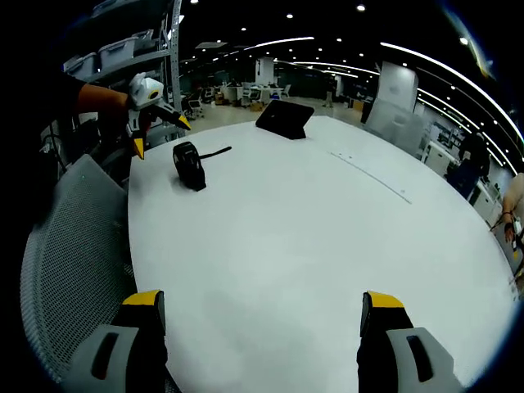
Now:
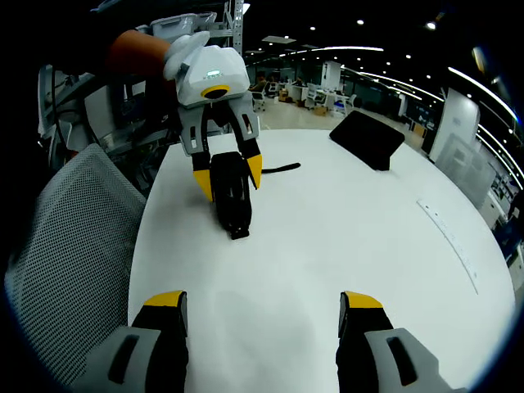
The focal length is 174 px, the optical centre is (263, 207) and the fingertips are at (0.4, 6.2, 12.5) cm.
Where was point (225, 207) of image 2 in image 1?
[187, 174]
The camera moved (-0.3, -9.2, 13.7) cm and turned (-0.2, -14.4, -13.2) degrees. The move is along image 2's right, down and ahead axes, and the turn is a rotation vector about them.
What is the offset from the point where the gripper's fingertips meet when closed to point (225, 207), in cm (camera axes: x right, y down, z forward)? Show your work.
Match in image 1: (187, 174)
Lens distortion: too large to triangulate
Depth by eye ≈ 21.0 cm
Right of the camera = (x - centre x) · depth / focal length = (225 - 263) · 21.0 / 174 = -4.6 cm
Down from the camera = (y - centre y) · depth / focal length = (207 - 207) · 21.0 / 174 = 0.0 cm
Offset = (right, down, depth) - fingertips = (-4.6, 0.0, 21.0) - (0.4, 6.2, 12.5) = (-5.0, -6.2, 8.5) cm
Is that point where the fingertips would close? no
